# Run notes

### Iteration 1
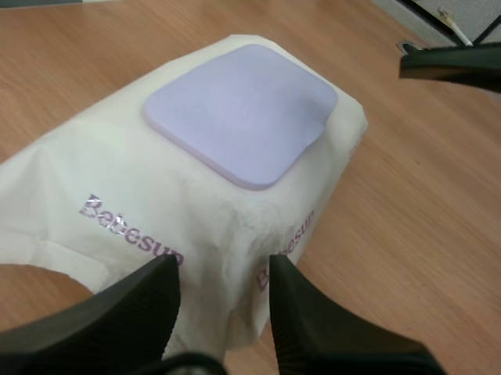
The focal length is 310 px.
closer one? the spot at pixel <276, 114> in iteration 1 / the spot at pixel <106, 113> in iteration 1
the spot at pixel <106, 113> in iteration 1


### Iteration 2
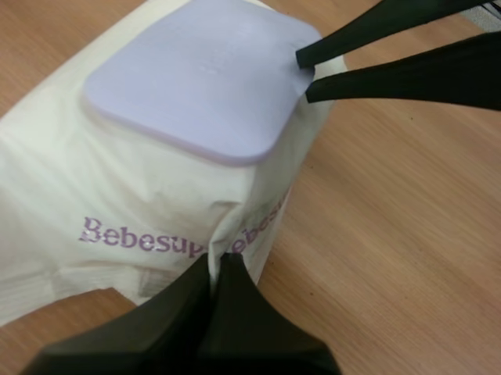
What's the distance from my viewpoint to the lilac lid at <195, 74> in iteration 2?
about 12.1 cm

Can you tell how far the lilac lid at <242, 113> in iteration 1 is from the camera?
about 14.5 cm


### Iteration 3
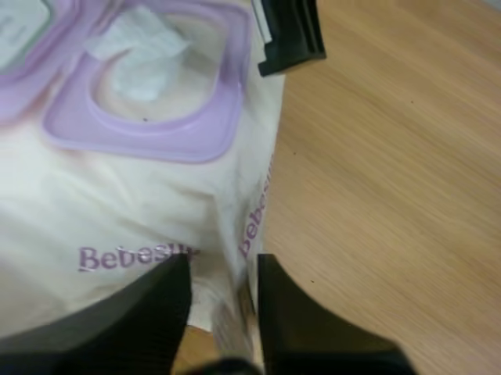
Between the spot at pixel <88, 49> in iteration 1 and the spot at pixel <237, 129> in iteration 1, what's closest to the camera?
the spot at pixel <237, 129> in iteration 1


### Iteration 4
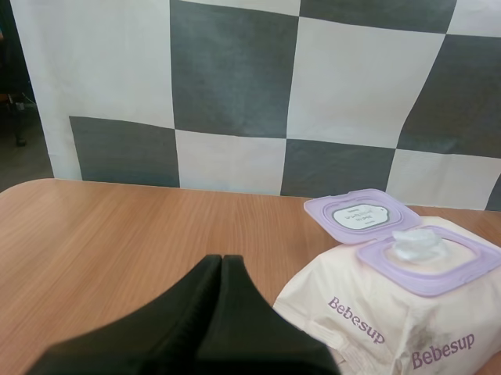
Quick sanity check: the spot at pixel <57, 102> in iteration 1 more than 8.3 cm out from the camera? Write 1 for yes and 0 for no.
1

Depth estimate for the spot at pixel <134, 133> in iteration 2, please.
about 10.9 cm

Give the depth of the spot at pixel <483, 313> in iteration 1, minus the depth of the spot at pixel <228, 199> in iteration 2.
12.8 cm

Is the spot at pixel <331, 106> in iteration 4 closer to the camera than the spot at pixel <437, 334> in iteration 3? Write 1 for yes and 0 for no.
0

